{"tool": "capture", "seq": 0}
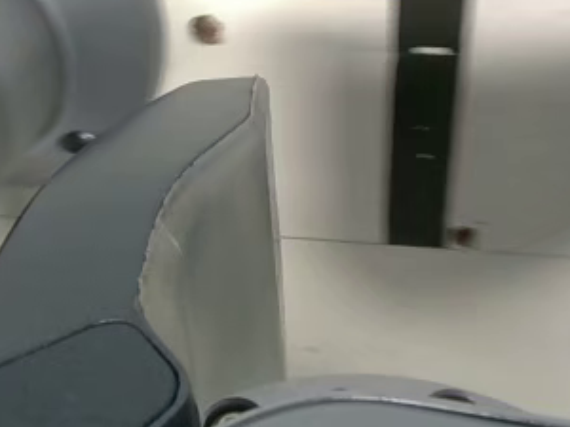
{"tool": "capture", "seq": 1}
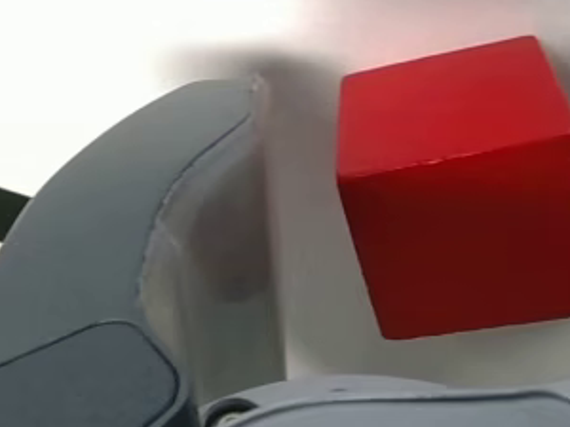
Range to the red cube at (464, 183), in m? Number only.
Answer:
0.125
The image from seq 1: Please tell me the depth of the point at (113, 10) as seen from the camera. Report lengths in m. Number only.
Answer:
0.153
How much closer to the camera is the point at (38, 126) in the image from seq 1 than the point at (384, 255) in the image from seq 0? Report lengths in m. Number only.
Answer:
0.075
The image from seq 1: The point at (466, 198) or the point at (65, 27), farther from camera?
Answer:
point at (65, 27)
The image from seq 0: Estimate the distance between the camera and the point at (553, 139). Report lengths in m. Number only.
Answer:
0.214
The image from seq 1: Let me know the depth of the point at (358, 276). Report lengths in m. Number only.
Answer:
0.191
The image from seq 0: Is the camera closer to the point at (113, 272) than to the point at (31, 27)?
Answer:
Yes
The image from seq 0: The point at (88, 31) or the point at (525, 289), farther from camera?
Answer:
point at (525, 289)
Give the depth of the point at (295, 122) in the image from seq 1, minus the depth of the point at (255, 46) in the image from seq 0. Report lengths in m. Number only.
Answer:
-0.042
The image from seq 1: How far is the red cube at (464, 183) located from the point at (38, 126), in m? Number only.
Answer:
0.101
